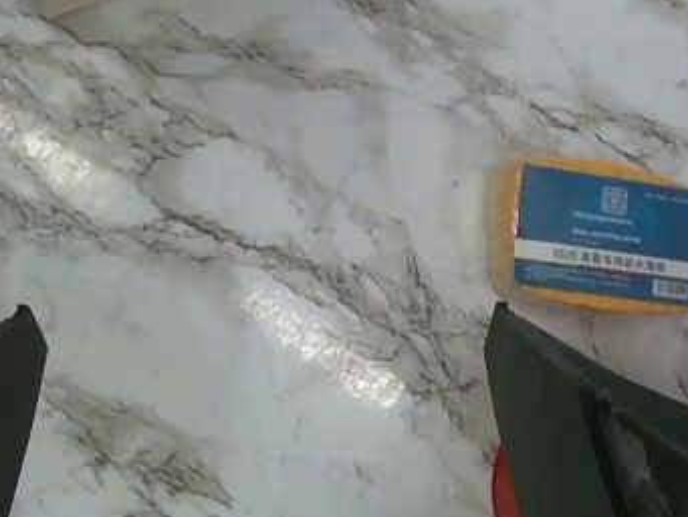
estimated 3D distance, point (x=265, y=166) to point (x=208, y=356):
10.0 centimeters
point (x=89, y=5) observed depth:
37.4 centimeters
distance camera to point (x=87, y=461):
37.6 centimeters
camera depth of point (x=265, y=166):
40.3 centimeters
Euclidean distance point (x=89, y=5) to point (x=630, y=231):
29.1 centimeters
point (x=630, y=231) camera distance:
40.7 centimeters
